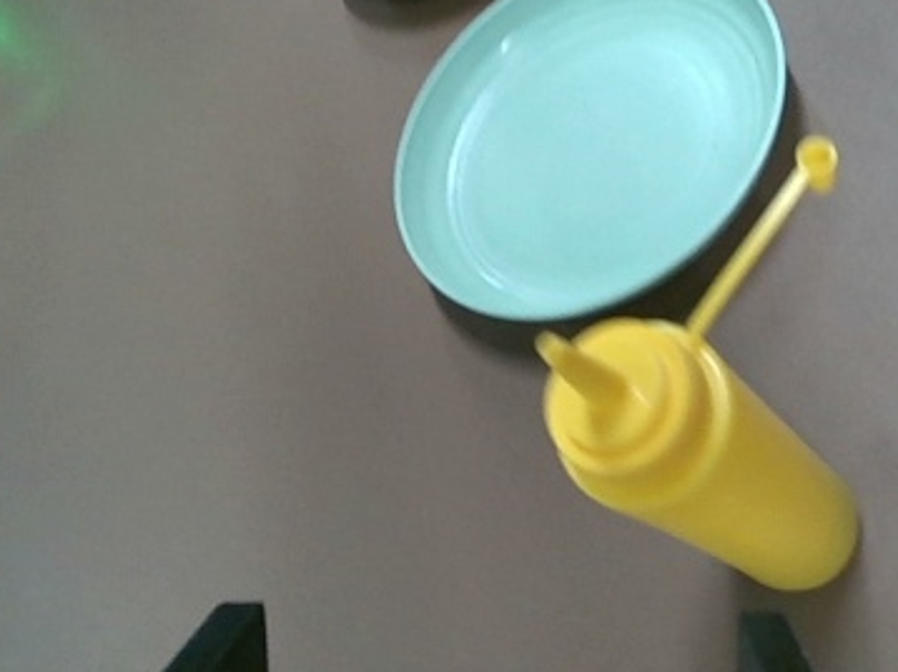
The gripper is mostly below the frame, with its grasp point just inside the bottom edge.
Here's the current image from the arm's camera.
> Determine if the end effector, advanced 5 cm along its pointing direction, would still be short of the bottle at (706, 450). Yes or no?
Yes.
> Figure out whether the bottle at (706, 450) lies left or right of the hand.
Right.
